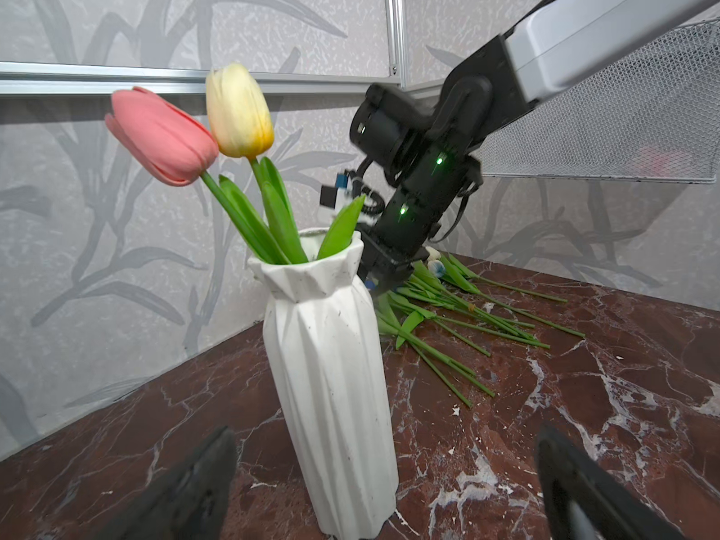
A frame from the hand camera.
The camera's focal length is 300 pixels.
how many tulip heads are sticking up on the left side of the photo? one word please two
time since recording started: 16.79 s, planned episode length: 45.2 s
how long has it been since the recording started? it's been 16.79 s since the recording started.
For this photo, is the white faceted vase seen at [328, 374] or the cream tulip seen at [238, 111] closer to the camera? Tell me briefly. The cream tulip, it seems.
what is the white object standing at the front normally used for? it's normally used for holding flowers.
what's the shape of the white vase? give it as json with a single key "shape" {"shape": "tall and narrow with angular folds"}
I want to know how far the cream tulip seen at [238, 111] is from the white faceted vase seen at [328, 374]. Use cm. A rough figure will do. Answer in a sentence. It's about 15 centimeters.
